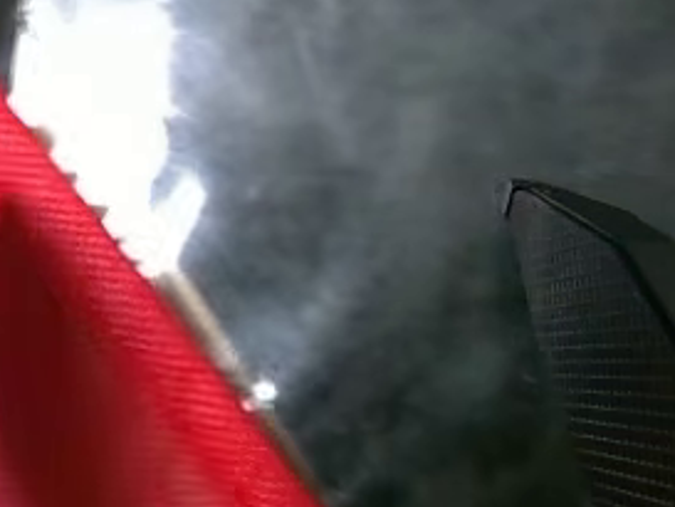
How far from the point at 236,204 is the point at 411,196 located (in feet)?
0.085

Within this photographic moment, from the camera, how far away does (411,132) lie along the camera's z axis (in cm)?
14.4

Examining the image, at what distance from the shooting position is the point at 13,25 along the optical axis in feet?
0.467

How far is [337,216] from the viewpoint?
0.478 feet

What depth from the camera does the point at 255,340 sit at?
14.7 cm

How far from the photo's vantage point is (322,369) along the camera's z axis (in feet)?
0.484

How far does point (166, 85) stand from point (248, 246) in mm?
27

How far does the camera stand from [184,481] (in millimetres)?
147

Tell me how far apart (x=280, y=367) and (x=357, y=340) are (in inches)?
0.47

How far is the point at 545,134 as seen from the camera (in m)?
0.145

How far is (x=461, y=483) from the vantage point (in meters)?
0.149

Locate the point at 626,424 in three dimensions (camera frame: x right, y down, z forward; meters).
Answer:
(0.030, 0.017, 0.107)

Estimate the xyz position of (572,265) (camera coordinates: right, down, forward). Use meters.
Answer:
(0.027, 0.001, 0.118)

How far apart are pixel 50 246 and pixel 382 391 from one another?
2.11 inches

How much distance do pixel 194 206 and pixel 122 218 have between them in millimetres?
11

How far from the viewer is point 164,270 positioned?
146 mm

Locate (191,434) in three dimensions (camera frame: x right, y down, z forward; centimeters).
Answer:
(-2.2, 2.7, 14.7)

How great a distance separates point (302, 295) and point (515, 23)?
1.99 inches
